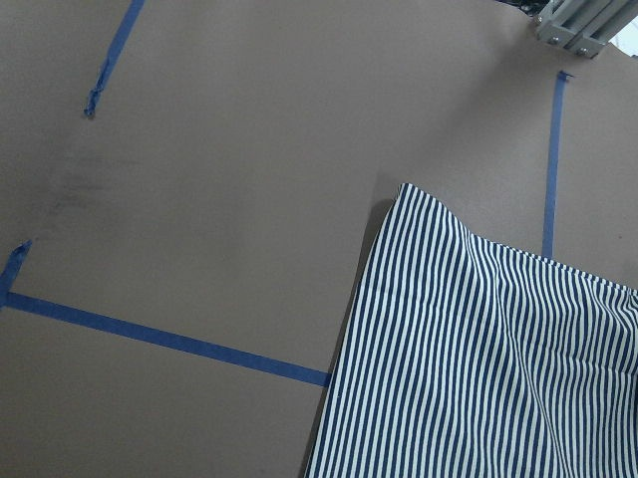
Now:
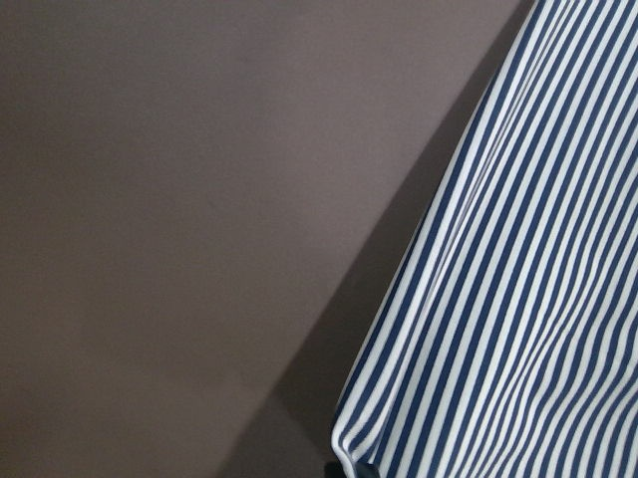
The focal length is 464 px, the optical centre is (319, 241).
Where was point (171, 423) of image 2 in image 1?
out of view
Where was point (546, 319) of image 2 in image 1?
out of view
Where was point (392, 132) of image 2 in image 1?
out of view
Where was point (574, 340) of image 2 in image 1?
out of view
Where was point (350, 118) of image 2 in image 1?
out of view
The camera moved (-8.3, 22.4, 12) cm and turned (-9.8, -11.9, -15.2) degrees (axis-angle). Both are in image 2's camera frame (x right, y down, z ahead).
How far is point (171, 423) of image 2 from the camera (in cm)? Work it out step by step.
Match in image 1: out of view, so can't triangulate
Depth: about 19.0 cm
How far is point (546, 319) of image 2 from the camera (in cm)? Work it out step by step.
Match in image 1: out of view, so can't triangulate
Depth: about 19.4 cm
